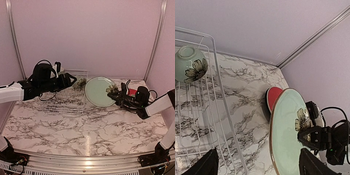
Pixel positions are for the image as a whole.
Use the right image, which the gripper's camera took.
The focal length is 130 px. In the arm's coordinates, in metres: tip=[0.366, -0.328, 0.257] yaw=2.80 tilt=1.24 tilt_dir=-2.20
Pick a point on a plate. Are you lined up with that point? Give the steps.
Plate: at (288, 137)
Where the gripper would land if it went straight down: (194, 165)
Error right in the image ≈ 0.134 m
Error up in the image ≈ 0.064 m
Image right, in the arm's axes = (cos(yaw), sin(yaw)) = (cos(2.80), sin(2.80)) = (-0.942, 0.335)
Image up, in the arm's axes = (-sin(yaw), cos(yaw)) = (-0.335, -0.942)
Move = error right × image right + error up × image up = 0.134 × (-0.942, 0.335) + 0.064 × (-0.335, -0.942) = (-0.148, -0.015) m
Target = tip + move = (0.366, -0.328) + (-0.148, -0.015) = (0.218, -0.343) m
Distance to move = √((-0.148)² + (-0.015)²) = 0.149 m
Lined up (within 0.02 m)? 0.149 ≥ 0.02, so no
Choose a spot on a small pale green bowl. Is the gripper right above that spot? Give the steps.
Small pale green bowl: at (188, 64)
Where the gripper would land if it went straight down: (194, 165)
Error right in the image ≈ -0.098 m
Error up in the image ≈ 0.218 m
Image right, in the arm's axes = (cos(yaw), sin(yaw)) = (cos(2.80), sin(2.80)) = (-0.942, 0.335)
Image up, in the arm's axes = (-sin(yaw), cos(yaw)) = (-0.335, -0.942)
Move = error right × image right + error up × image up = -0.098 × (-0.942, 0.335) + 0.218 × (-0.335, -0.942) = (0.019, -0.238) m
Target = tip + move = (0.366, -0.328) + (0.019, -0.238) = (0.385, -0.566) m
Distance to move = √(0.019² + (-0.238)²) = 0.239 m
Lined up (within 0.02 m)? 0.239 ≥ 0.02, so no
